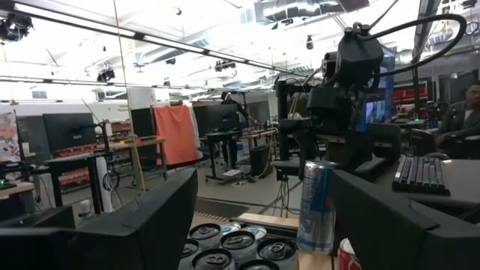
Which side of the silver can at (205, 233) is the tall can at (317, 210) not on, left or right?
left
If the arm picks up the tall can at (317, 210) and sets it down on the silver can at (205, 233), is its sideways motion in the image leftward?
yes
